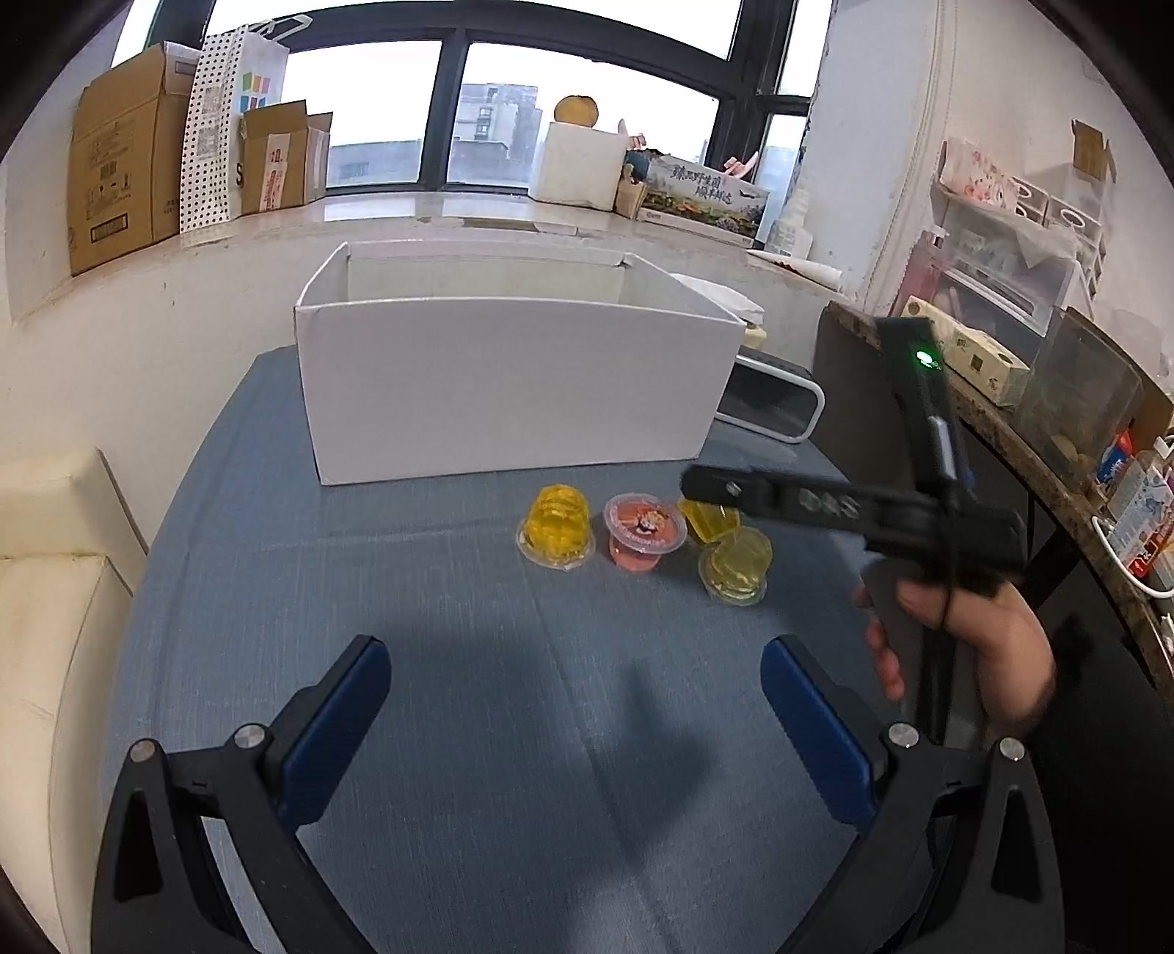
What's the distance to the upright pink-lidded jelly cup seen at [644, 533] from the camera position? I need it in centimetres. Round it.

24 cm

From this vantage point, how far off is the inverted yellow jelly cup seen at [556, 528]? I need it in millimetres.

243 mm

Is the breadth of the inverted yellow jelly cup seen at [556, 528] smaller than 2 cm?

No

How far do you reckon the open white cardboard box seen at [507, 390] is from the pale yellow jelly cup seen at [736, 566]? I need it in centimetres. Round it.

17 cm

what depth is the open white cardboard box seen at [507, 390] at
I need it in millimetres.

258 mm

